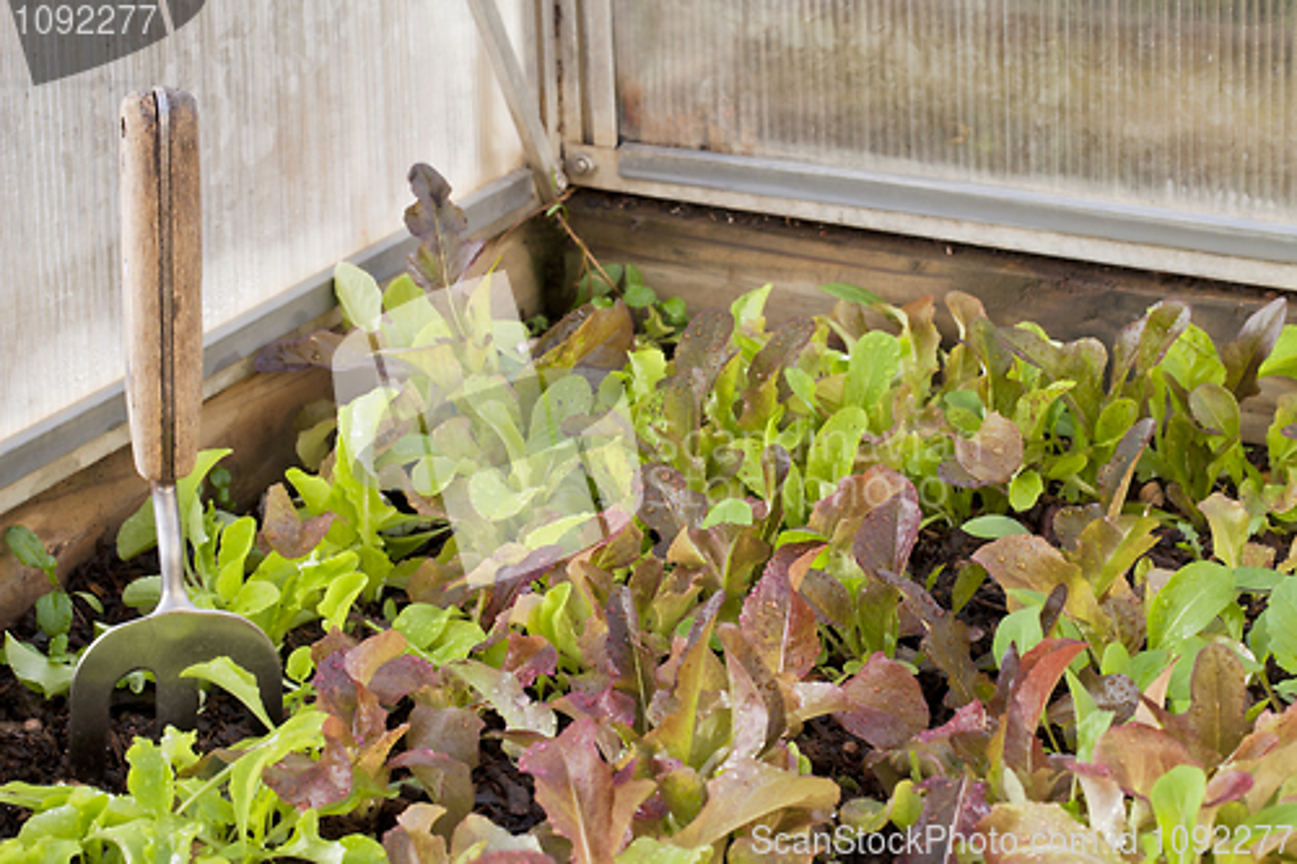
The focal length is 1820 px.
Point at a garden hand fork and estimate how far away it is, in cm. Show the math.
Position in the image: (164, 432)
Edges: (164, 89), (164, 722)
Span in pixels = 722 - 89 = 633 px
Real span ≈ 22.4 cm
Depth = focal length · real span / span in pixels = 1820 · 22.4 / 633 = 64.4 cm
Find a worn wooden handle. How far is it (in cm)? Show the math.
Position in the image: (164, 281)
Edges: (159, 89), (164, 478)
Span in pixels = √((164 - 159)² + (478 - 89)²) = 389 px
Real span ≈ 13.6 cm
Depth = focal length · real span / span in pixels = 1820 · 13.6 / 389 = 63.6 cm
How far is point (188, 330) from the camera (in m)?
0.65
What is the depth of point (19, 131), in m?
0.71
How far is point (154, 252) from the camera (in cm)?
63.1
